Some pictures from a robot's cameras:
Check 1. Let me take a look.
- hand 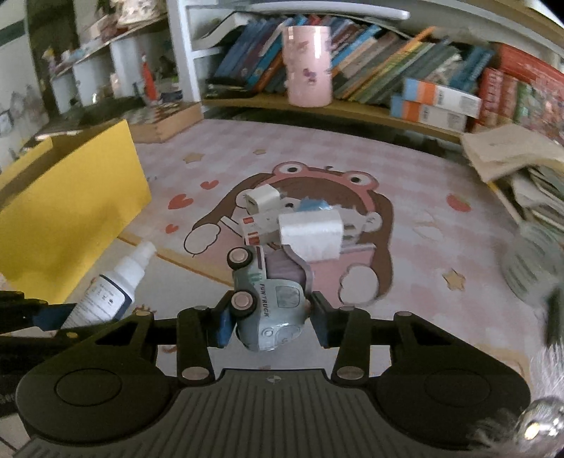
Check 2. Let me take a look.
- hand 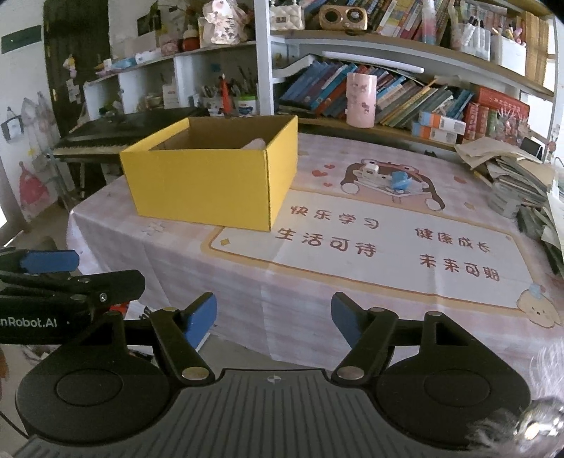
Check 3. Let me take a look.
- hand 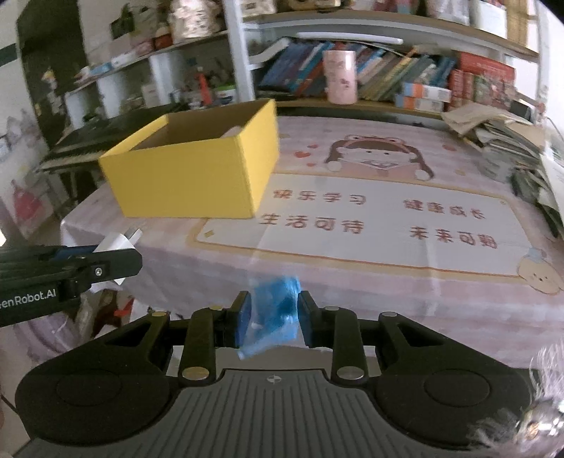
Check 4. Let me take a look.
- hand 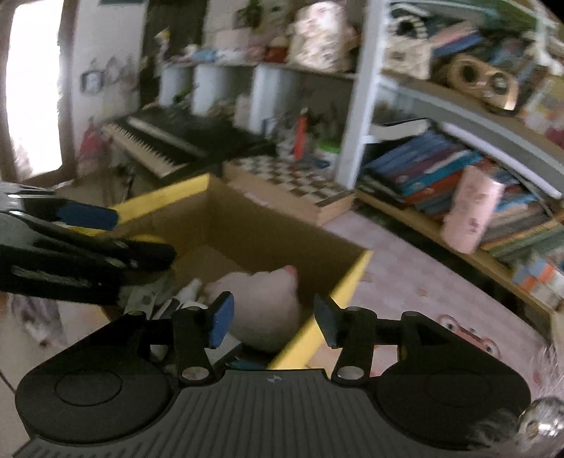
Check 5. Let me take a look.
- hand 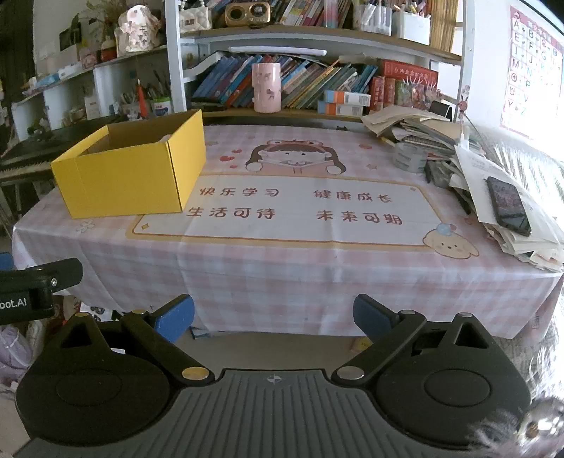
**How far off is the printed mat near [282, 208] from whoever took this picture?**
I'd estimate 40.9 cm.

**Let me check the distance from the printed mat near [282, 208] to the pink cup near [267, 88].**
Straight line: 51.7 cm.

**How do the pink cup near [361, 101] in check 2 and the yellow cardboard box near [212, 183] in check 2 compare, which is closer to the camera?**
Closer: the yellow cardboard box

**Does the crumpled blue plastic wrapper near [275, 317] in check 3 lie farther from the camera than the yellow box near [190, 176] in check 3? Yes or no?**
No.

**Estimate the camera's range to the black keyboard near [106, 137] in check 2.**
88.1 cm.

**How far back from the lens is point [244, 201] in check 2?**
Around 34.7 cm.

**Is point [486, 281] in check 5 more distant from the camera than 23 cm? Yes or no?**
Yes.

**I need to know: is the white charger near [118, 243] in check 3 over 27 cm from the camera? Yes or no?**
No.

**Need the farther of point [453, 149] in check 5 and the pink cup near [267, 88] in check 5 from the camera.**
Looks like the pink cup near [267, 88] in check 5.

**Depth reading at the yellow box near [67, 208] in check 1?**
I'd estimate 20.5 cm.

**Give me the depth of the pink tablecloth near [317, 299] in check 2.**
The camera is 27.9 cm from the pink tablecloth near [317, 299] in check 2.

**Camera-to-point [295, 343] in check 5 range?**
Estimated at 98.1 cm.

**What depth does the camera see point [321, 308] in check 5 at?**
I'd estimate 36.3 cm.

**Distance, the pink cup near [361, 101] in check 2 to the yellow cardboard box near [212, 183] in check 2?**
Roughly 55.5 cm.

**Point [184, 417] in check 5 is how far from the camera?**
About 4.1 cm from the camera.

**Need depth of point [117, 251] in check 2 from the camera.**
It's roughly 42.7 cm from the lens.

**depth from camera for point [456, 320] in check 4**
Roughly 33.4 cm from the viewpoint.

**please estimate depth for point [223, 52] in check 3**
I'd estimate 88.1 cm.

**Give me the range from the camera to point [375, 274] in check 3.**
Roughly 26.5 cm from the viewpoint.

